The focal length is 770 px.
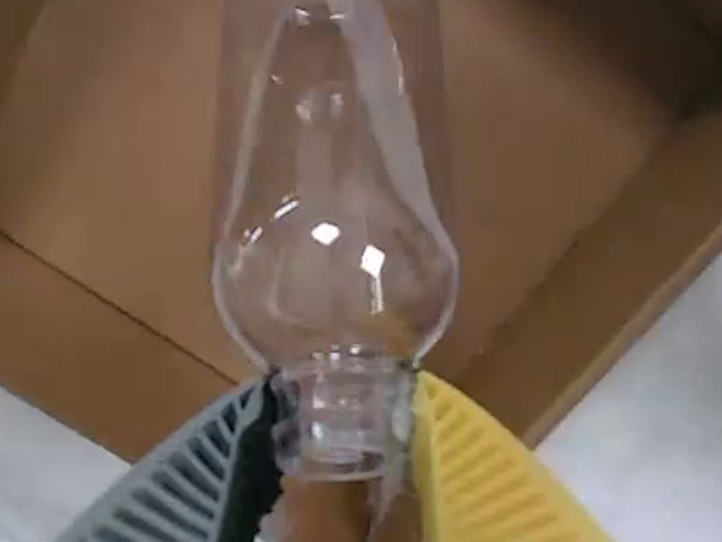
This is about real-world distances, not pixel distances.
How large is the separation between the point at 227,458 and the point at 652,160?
14.2 cm

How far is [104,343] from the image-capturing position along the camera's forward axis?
0.203 meters

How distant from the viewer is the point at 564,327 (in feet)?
0.599

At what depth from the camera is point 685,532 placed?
23.4cm

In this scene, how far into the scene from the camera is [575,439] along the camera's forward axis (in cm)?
22.6

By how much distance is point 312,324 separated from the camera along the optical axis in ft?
0.370

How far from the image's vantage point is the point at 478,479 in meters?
0.101

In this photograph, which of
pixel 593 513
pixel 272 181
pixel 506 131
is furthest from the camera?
pixel 593 513

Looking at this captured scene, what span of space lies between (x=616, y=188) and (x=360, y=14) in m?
0.094

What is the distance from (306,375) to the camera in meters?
0.112

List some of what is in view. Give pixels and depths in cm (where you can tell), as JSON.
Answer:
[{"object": "cardboard box", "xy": [702, 164], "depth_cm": 17.2}, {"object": "clear bottle", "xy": [332, 200]}]

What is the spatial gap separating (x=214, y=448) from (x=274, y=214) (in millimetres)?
36

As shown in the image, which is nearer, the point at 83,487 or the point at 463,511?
the point at 463,511

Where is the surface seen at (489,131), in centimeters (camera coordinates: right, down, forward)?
(3.3, -3.6, 20.0)

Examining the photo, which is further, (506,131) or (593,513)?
(593,513)

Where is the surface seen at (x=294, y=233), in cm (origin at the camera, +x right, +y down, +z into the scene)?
(-1.0, -0.6, 11.5)

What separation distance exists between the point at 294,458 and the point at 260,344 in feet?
0.058

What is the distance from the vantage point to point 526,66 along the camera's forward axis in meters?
0.195
